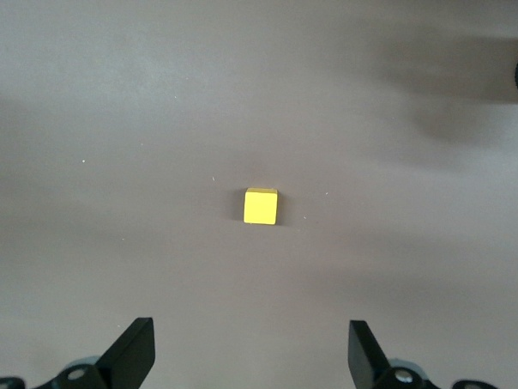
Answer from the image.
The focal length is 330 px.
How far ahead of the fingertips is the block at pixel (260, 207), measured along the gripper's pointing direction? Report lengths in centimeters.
35.4
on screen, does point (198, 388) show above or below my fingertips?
Below.
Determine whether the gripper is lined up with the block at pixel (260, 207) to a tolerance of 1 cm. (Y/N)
N.
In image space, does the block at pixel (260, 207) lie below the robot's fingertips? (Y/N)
N.
